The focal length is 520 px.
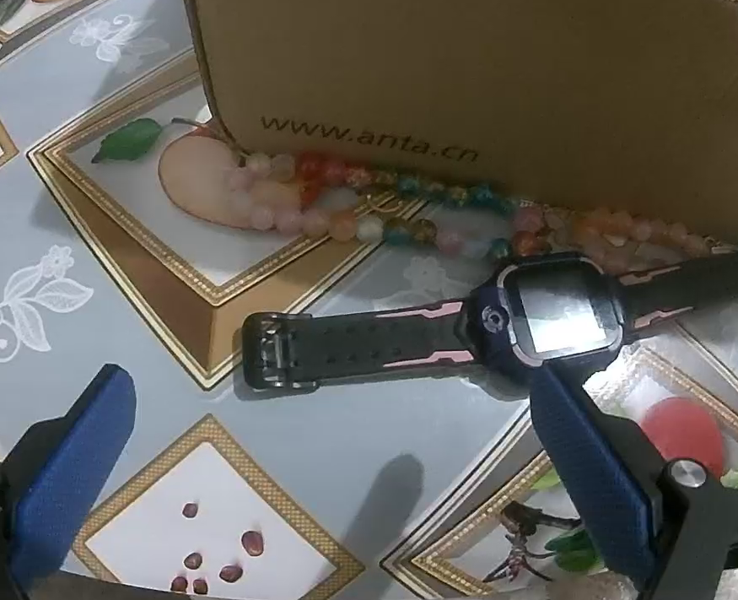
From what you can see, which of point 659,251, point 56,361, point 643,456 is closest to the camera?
point 643,456

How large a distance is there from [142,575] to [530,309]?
148 millimetres

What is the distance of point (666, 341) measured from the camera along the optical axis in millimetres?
175

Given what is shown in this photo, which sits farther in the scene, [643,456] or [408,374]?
[408,374]

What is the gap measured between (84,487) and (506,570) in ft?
0.414

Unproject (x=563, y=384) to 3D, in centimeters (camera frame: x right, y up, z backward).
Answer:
(4.1, -1.8, -10.2)

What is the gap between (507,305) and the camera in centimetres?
16.0

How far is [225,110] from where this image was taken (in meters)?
0.169

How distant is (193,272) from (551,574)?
15.9 cm

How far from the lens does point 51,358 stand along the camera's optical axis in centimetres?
15.3

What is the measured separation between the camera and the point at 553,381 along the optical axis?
0.343ft

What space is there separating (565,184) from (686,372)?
0.087m

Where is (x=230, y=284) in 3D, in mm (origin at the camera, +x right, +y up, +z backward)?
(-47, 5, -171)

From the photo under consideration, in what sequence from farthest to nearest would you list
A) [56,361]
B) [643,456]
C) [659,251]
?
[659,251] → [56,361] → [643,456]

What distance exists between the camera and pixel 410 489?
15.0 cm

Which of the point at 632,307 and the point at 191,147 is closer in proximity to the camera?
the point at 632,307

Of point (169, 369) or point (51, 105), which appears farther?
point (51, 105)

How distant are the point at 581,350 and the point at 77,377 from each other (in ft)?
0.538

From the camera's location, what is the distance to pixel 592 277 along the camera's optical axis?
16.6 cm

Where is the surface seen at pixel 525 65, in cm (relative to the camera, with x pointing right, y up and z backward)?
(4.6, 6.6, -13.4)

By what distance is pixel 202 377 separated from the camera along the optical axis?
0.157 metres

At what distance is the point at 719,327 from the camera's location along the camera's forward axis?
179mm

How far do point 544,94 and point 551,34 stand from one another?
23 mm
